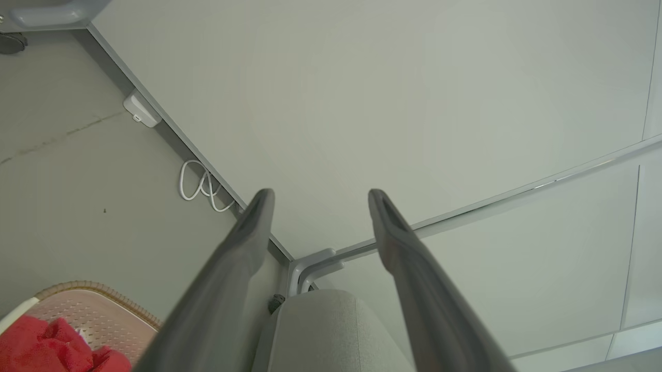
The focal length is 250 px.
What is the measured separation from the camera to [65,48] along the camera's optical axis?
554 millimetres

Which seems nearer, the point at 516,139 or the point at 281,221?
the point at 516,139

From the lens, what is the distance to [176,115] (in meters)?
0.677

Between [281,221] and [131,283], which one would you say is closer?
[131,283]

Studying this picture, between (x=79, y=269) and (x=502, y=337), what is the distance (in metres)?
1.666

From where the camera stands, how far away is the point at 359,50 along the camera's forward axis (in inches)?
23.04

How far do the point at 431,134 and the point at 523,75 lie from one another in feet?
0.852

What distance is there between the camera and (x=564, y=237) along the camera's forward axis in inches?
35.55

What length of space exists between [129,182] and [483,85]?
904mm

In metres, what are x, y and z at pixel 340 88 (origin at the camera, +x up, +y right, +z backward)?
(0.248, 0.025, -0.633)

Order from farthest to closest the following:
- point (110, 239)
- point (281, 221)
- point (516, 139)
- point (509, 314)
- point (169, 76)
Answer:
point (509, 314) > point (281, 221) > point (516, 139) > point (169, 76) > point (110, 239)

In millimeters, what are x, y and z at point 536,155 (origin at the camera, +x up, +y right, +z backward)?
(89, 609, -729)

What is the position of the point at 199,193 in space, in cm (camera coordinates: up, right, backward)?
(-2.4, -41.0, -78.7)

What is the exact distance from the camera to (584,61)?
1.916 ft

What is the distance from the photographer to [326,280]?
3.500ft

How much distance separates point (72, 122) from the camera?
519 millimetres

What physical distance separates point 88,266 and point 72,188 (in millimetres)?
159

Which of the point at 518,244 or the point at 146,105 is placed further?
the point at 518,244

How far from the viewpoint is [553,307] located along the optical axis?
114.2 cm

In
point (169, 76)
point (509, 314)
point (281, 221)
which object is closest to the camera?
point (169, 76)

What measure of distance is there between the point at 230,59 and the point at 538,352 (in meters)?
1.954

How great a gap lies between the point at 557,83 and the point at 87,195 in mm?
1120

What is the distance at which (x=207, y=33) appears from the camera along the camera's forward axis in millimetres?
567
